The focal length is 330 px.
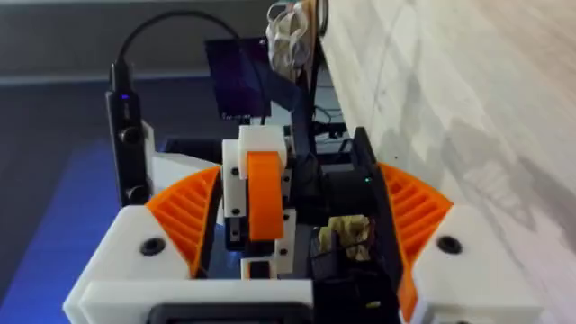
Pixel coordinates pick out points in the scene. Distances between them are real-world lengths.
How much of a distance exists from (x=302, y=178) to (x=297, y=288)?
0.27 m

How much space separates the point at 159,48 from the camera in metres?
3.59

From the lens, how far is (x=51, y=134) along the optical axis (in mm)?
2949

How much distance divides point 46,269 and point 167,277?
2835 millimetres

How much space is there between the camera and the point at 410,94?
34.7cm

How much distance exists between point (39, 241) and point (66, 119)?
47.37 inches

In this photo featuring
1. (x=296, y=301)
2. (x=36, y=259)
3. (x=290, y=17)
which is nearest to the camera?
(x=296, y=301)

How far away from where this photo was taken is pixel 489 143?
0.755 feet

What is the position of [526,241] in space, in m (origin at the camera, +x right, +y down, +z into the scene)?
(0.144, 0.052, 0.202)

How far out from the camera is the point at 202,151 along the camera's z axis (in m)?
0.38

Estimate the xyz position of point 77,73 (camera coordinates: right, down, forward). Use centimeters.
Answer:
(-231.9, -91.1, 356.1)

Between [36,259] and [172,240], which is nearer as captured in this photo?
[172,240]

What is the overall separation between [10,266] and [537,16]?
3.09m

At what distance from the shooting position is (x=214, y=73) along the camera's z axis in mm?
1770

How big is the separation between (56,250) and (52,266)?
0.12 meters

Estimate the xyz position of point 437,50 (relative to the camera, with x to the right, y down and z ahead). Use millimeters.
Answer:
(129, -94, 291)

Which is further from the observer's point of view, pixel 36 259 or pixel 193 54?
pixel 193 54

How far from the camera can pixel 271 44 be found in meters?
1.40

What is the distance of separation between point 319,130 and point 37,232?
247.2cm

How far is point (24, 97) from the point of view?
3181mm

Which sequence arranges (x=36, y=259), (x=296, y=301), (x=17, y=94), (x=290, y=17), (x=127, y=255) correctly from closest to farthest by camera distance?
(x=296, y=301)
(x=127, y=255)
(x=290, y=17)
(x=36, y=259)
(x=17, y=94)

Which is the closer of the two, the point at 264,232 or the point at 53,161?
the point at 264,232

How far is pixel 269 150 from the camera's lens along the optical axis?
22.7 centimetres
